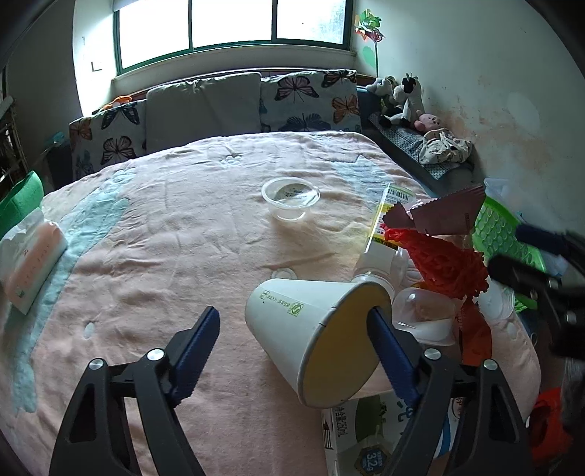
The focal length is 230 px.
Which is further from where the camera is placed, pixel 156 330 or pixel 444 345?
pixel 156 330

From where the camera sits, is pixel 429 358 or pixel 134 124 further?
pixel 134 124

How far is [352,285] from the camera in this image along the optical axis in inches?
4.15

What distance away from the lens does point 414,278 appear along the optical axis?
16.9 cm

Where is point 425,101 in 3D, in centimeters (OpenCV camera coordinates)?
(79.3, -83.2, 101.1)

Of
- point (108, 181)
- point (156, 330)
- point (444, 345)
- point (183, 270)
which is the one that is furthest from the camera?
point (108, 181)

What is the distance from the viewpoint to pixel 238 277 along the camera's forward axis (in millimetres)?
217

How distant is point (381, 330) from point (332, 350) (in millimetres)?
26

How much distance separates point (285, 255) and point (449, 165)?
98.5 centimetres

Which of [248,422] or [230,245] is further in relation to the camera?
[230,245]

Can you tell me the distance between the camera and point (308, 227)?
272 millimetres

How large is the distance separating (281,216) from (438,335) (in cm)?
21.8

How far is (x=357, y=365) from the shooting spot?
4.50 inches

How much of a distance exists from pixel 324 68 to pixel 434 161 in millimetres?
1336

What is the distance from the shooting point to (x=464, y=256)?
142 millimetres

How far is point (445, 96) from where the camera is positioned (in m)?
0.860

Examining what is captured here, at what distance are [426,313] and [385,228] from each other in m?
0.083

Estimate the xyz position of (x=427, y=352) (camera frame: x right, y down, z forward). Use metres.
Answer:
(0.052, 0.043, 0.068)

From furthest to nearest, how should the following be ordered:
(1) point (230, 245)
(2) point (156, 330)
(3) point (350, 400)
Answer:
(1) point (230, 245) → (2) point (156, 330) → (3) point (350, 400)

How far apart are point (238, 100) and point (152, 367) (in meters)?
1.127

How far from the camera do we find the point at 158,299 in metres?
0.193

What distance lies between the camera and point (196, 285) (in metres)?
0.207

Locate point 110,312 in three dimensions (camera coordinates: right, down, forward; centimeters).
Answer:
(-19.6, 7.7, 17.5)
